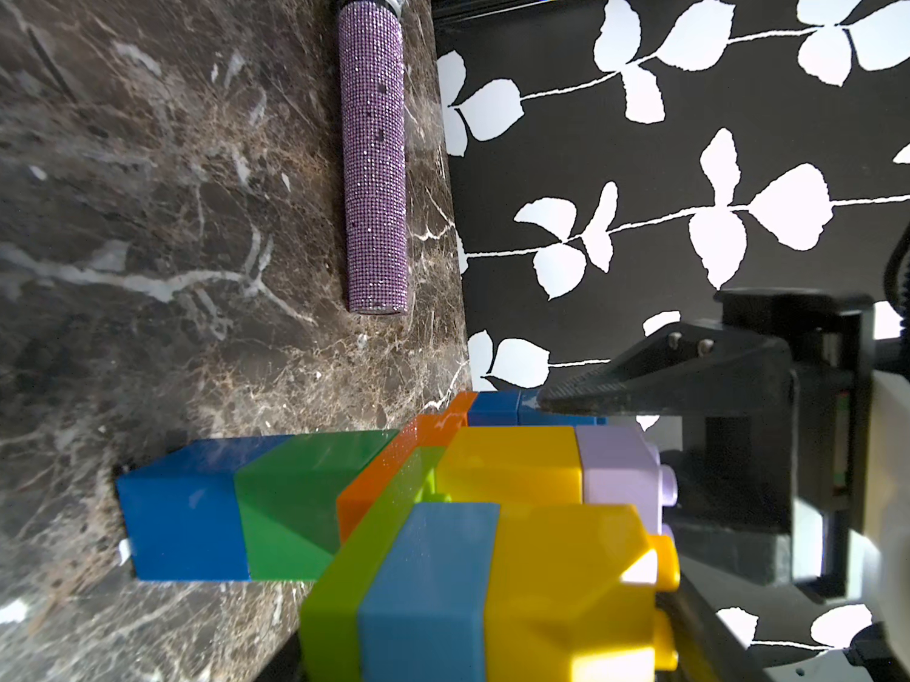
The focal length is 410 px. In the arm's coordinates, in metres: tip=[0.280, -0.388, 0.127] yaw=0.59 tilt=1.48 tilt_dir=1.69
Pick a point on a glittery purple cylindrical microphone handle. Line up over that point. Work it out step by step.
Glittery purple cylindrical microphone handle: at (370, 49)
Where the gripper would land: (92, 597)
Error right in the image ≈ -0.021 m (measured in the arm's xy plane; from this camera angle, the point appears right of the landing spot)
Error up in the image ≈ 0.279 m
Image right, in the arm's axes = (cos(yaw), sin(yaw)) = (cos(0.59), sin(0.59)) = (0.831, 0.556)
Image up, in the arm's axes = (-sin(yaw), cos(yaw)) = (-0.556, 0.831)
Move = error right × image right + error up × image up = -0.021 × (0.831, 0.556) + 0.279 × (-0.556, 0.831) = (-0.173, 0.220) m
Target = tip + move = (0.280, -0.388) + (-0.173, 0.220) = (0.107, -0.168) m
Length of the move = √((-0.173)² + 0.220²) = 0.280 m
Lined up to begin with (within 0.02 m)? 0.280 ≥ 0.02, so no
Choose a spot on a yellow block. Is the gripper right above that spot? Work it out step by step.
Yellow block: at (507, 465)
Where the gripper would land: (92, 597)
Error right in the image ≈ -0.005 m (measured in the arm's xy plane; from this camera angle, the point appears right of the landing spot)
Error up in the image ≈ 0.024 m
Image right, in the arm's axes = (cos(yaw), sin(yaw)) = (cos(0.59), sin(0.59)) = (0.831, 0.556)
Image up, in the arm's axes = (-sin(yaw), cos(yaw)) = (-0.556, 0.831)
Move = error right × image right + error up × image up = -0.005 × (0.831, 0.556) + 0.024 × (-0.556, 0.831) = (-0.017, 0.017) m
Target = tip + move = (0.280, -0.388) + (-0.017, 0.017) = (0.263, -0.371) m
Length of the move = √((-0.017)² + 0.017²) = 0.024 m
Lined up (within 0.02 m)? 0.024 ≥ 0.02, so no
